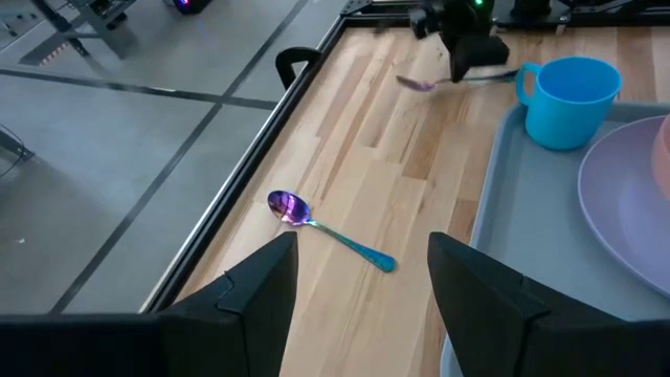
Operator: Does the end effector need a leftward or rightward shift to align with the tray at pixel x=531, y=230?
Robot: Right
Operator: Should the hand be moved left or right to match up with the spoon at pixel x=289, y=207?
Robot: Left
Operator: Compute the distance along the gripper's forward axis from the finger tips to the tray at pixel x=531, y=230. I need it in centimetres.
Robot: 26.3 cm
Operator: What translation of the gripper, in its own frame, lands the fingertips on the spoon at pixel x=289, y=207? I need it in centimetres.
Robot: Left: 7.9 cm, down: 13.0 cm, forward: 34.5 cm
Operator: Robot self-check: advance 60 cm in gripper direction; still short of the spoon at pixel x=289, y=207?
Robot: No
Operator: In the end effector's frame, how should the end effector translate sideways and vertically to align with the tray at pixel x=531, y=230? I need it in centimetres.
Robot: Right: 21.9 cm, down: 12.5 cm
